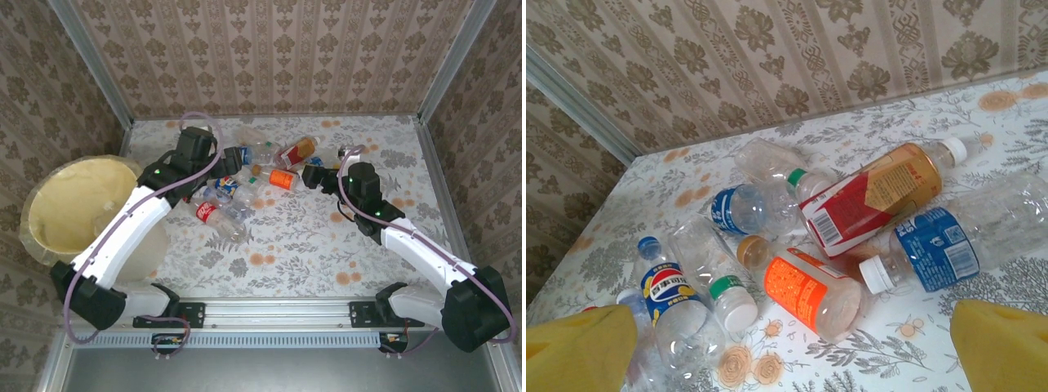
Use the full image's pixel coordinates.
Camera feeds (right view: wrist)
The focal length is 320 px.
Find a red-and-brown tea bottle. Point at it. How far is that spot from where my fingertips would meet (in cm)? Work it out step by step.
Where the fingertips would meet: pixel (793, 317), depth ≈ 9.3 cm
Red-and-brown tea bottle: pixel (877, 197), depth ≈ 30.8 cm
Forward = object depth - fingertip depth = 30.8 - 9.3 = 21.5 cm
Right of the fingertips ≈ 8.4 cm
Down from the fingertips ≈ -3.4 cm
Total distance = √(forward² + right² + down²) = √(21.5² + 8.4² + (-3.4)²) = 23.3 cm
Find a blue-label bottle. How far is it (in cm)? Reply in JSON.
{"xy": [934, 249], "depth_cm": 24.9}
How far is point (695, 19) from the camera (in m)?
0.503
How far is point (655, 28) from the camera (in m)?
0.537
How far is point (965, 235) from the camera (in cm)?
24.6
